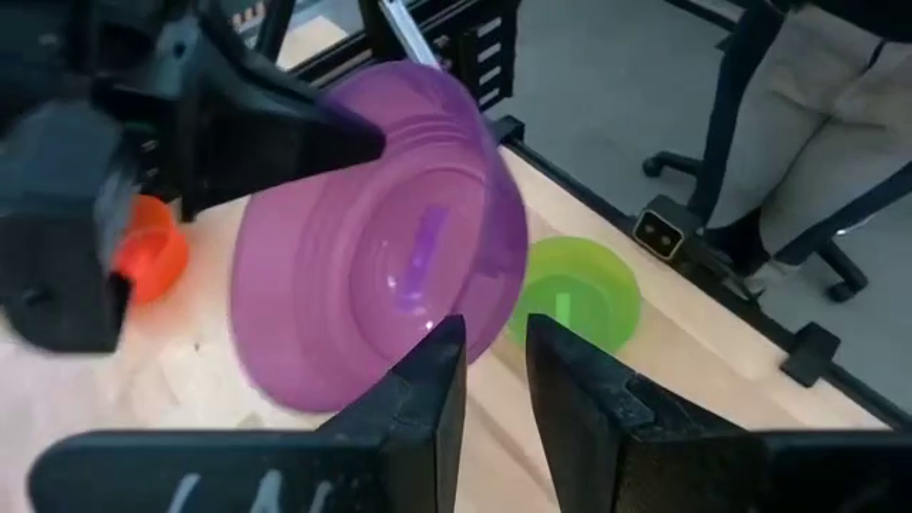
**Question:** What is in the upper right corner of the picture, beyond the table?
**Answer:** A seated person's legs

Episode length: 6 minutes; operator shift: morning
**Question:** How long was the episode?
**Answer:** The episode was 6 minutes long.

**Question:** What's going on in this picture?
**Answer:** A black gripper holds a tilted purple bowl above a light wooden table, with a green bowl and an orange container nearby and someone seated in the background.

**Question:** whats the distance gripper tips -> the purple bowl near 374,242
I need it in millimeters. Reply in plain English.
**Answer:** Distance from the fingertips to the purple bowl near 374,242: 102 mm.

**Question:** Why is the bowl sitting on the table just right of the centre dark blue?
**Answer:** That bowl is actually bright green, not dark blue.

